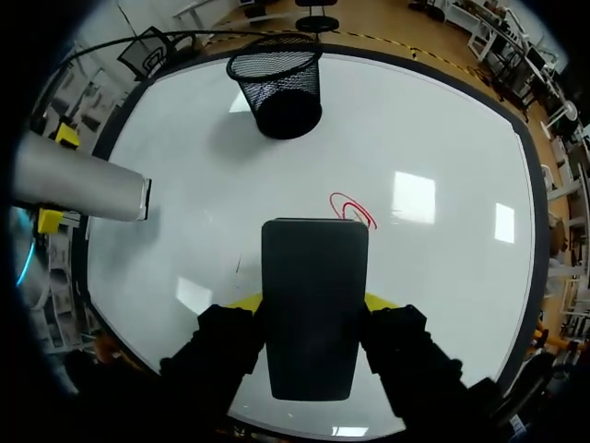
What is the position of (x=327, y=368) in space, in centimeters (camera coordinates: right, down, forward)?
(1.1, 8.0, 8.4)

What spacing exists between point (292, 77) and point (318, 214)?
0.131m

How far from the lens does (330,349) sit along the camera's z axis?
0.085 metres

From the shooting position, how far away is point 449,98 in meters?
0.206

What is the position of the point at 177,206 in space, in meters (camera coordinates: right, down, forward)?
(-0.168, -0.020, 0.208)

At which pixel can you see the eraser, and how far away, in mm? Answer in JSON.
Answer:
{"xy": [312, 304], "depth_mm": 86}

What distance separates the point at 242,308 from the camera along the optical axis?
8.5 centimetres

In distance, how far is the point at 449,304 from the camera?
0.164 meters

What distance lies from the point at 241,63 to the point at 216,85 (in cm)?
15.9

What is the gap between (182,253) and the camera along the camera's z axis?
0.198 m

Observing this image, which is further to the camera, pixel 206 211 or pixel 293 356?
pixel 206 211

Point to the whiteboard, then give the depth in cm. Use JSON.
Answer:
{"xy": [443, 138], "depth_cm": 19.5}

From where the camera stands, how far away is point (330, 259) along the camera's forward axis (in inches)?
3.37

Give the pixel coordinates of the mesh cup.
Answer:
(277, 88)

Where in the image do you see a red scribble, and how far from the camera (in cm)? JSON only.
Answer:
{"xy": [352, 209], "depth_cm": 19.0}

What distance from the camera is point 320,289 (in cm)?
8.6

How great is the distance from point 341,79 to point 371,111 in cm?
7.3

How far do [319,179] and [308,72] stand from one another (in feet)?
0.355

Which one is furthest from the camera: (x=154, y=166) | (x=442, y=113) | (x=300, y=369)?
(x=154, y=166)

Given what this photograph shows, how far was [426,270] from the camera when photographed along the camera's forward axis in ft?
0.569

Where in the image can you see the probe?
(83, 190)
